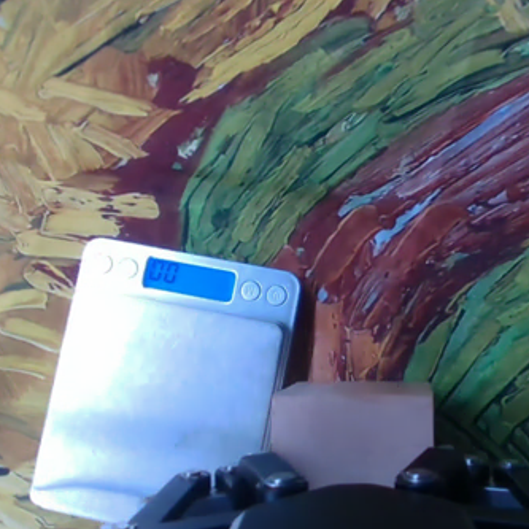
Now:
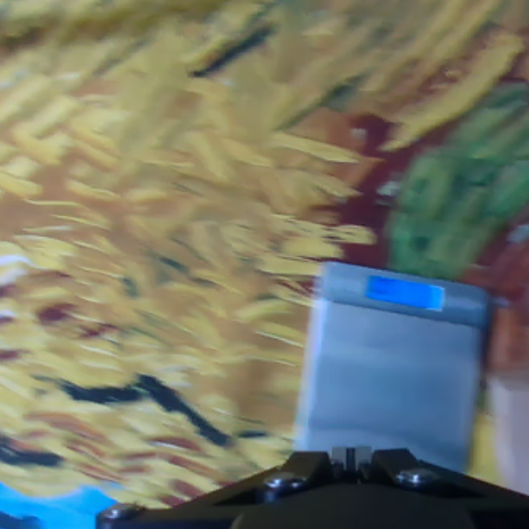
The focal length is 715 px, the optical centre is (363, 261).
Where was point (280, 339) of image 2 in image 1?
[30, 342]
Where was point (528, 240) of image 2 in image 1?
[359, 215]
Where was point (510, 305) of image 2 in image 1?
[335, 301]
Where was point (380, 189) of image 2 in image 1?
[174, 150]
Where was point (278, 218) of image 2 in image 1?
[45, 185]
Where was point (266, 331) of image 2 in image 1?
[13, 331]
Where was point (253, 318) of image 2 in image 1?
[0, 314]
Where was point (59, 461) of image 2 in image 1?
out of view
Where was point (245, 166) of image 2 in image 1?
[10, 120]
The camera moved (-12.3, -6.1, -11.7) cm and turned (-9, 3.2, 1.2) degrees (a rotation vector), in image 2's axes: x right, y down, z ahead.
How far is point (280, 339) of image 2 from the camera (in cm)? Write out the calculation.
In image 1: (30, 342)
Lens distortion: small
With the camera's turn undone = (30, 342) rotated by (9, -3.2, -1.2) degrees = (-17, 238)
Parallax in x = -17 - 280 = -297 px
Pixels from centre = -17 - 363 = -380 px
Depth = (focal length * move right - pixels from centre * move ahead) / parallax = (715 * (-12.3) - (-380) * (-11.7)) / (-297) = (-8794.5 - 4446) / (-297) = -13240.5 / (-297) = 44.6 cm
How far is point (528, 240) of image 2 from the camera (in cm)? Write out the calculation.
In image 1: (359, 215)
Lens distortion: small
With the camera's turn undone = (359, 215) rotated by (9, -3.2, -1.2) degrees = (316, 100)
Parallax in x = 316 - 528 = -212 px
Pixels from centre = 316 - 363 = -47 px
Depth = (focal length * move right - pixels from centre * move ahead) / parallax = (715 * (-12.3) - (-47) * (-11.7)) / (-212) = (-8794.5 - 549.9) / (-212) = -9344.4 / (-212) = 44.1 cm
